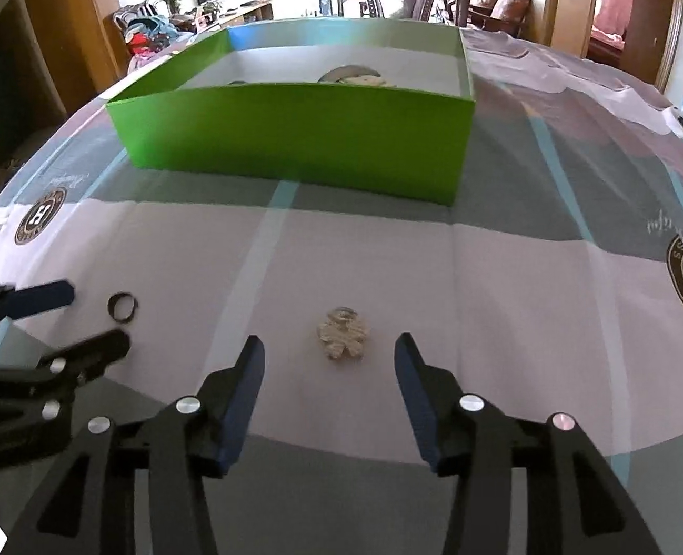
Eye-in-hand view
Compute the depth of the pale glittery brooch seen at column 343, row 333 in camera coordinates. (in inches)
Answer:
5.8 inches
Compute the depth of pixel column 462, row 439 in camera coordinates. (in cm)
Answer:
7.0 centimetres
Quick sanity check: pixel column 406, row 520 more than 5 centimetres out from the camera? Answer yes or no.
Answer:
yes
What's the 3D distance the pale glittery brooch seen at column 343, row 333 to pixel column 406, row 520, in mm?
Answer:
89 millimetres
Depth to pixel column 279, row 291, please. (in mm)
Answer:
164 millimetres
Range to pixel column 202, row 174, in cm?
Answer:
22.7 centimetres
